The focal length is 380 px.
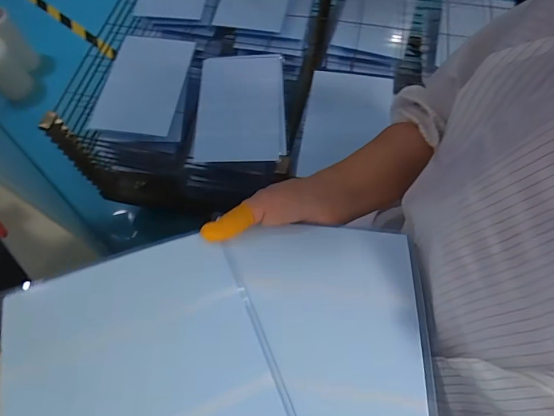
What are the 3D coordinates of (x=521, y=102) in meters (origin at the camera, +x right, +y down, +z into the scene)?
(0.142, -0.062, 0.221)

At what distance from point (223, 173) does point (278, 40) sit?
37.3 centimetres

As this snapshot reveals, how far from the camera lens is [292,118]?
1.035m

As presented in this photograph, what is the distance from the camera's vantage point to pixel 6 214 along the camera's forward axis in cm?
55.6

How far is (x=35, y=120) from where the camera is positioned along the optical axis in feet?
4.789

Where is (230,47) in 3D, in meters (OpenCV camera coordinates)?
(-0.119, -0.408, 0.921)

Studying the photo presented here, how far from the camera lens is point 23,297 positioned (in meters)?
0.283

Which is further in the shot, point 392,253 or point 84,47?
point 84,47

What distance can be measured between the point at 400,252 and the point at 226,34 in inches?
31.67

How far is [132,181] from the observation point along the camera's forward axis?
39.06 inches

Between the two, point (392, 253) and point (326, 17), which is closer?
point (392, 253)

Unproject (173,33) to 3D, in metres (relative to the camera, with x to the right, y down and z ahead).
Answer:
(-0.274, -0.459, 0.951)

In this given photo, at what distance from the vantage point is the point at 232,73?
0.836 meters

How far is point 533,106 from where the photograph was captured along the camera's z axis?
21.6 cm

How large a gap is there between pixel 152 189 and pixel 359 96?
591mm

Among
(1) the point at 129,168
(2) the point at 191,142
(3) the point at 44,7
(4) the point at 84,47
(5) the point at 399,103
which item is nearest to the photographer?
(5) the point at 399,103

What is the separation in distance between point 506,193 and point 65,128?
87.7 cm

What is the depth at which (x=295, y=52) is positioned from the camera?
909 millimetres

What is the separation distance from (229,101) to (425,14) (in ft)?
2.097

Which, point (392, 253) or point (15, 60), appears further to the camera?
point (15, 60)

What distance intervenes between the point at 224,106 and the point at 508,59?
657 millimetres

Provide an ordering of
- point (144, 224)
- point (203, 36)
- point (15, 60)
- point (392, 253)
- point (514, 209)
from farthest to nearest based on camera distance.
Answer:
1. point (15, 60)
2. point (144, 224)
3. point (203, 36)
4. point (392, 253)
5. point (514, 209)

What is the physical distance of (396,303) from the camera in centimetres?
29.3
